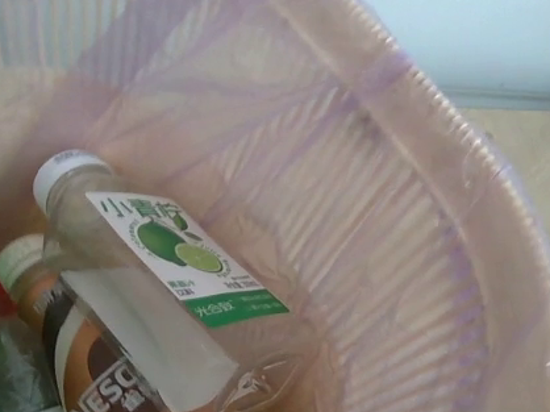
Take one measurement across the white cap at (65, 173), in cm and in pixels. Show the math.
True size ≈ 3.2 cm
Opposite edges: (34, 196), (91, 154)
Size in the image = √((91 − 34)² + (196 − 154)²) = 71 px
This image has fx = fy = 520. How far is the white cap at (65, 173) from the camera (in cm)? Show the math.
Depth = focal length × true size / size in the image = 520 × 3.2 / 71 = 23.4 cm
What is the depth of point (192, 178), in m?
0.23
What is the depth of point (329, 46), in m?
0.16
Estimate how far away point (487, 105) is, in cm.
72.2
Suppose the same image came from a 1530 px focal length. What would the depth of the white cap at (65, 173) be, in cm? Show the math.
Depth = focal length × true size / size in the image = 1530 × 3.2 / 71 = 69.0 cm
